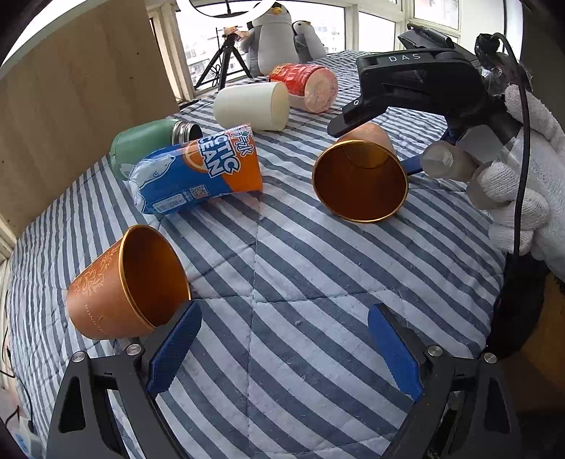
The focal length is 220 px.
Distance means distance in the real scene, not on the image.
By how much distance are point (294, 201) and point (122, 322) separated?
6.73 inches

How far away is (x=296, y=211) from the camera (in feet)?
0.653

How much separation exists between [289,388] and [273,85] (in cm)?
32.3

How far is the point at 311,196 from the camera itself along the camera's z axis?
0.209 metres

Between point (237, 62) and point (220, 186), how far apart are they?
0.623 m

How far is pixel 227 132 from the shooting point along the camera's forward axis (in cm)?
18.2

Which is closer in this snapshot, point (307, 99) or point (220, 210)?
point (220, 210)

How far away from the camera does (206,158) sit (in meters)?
0.176

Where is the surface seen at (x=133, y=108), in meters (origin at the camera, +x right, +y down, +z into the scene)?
(-0.351, -0.292, 0.382)

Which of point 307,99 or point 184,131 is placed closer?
point 184,131

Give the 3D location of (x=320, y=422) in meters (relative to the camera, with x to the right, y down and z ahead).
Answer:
(0.022, 0.114, 0.093)

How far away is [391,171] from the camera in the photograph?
0.178m

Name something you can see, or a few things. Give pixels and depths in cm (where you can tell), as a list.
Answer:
- blue-and-orange labelled plastic bottle (197, 169): 17.7 cm
- empty cream cup (251, 106): 26.6 cm
- green metal flask (150, 144): 22.5 cm
- red-labelled clear plastic bottle (306, 84)

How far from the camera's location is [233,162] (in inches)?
7.00

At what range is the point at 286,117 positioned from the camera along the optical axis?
1.027 ft

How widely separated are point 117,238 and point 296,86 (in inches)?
12.86

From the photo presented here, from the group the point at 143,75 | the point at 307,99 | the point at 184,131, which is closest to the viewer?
the point at 184,131

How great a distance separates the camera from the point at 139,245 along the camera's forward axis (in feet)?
0.452
